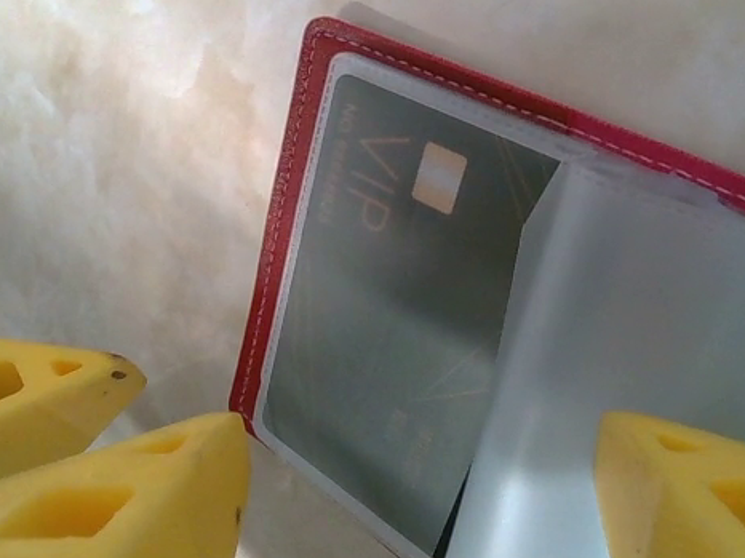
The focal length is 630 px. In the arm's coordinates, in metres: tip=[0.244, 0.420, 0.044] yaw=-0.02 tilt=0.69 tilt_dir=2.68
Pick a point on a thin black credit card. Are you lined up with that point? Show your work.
Thin black credit card: pixel (422, 202)
Spot straight below the gripper: (488, 393)
Error right in the picture ≈ -0.014 m
Error up in the picture ≈ 0.032 m
Picture right, in the arm's axes = (cos(yaw), sin(yaw)) = (cos(-0.02), sin(-0.02)) = (1.000, -0.020)
Picture up, in the arm's axes = (-sin(yaw), cos(yaw)) = (0.020, 1.000)
Move = error right * picture right + error up * picture up = -0.014 * (1.000, -0.020) + 0.032 * (0.020, 1.000) = (-0.013, 0.032) m
New position = tip + move = (0.244, 0.420) + (-0.013, 0.032) = (0.231, 0.452) m
Length of the move = sqrt((-0.013)^2 + 0.032^2) = 0.035 m
Lined up (within 0.02 m)? 0.035 >= 0.02, so no
